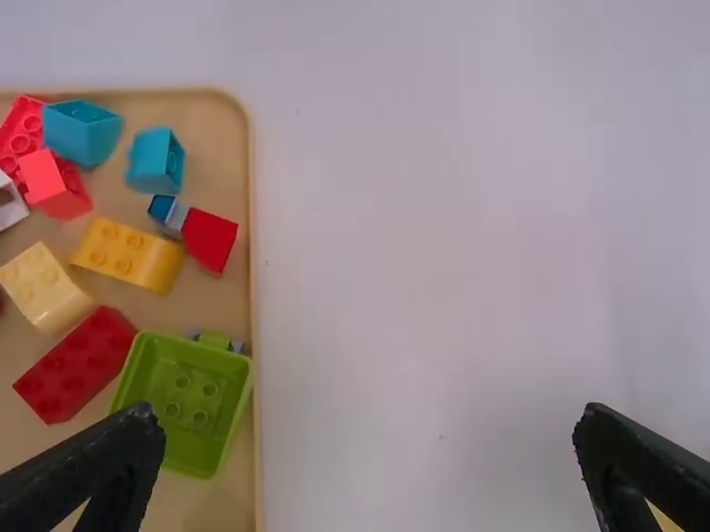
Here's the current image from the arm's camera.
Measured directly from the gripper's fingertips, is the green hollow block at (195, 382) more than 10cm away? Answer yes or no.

Yes

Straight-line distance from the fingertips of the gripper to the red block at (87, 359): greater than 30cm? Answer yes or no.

No

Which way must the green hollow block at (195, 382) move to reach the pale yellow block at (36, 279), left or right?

Left

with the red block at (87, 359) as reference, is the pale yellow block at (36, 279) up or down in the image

Up

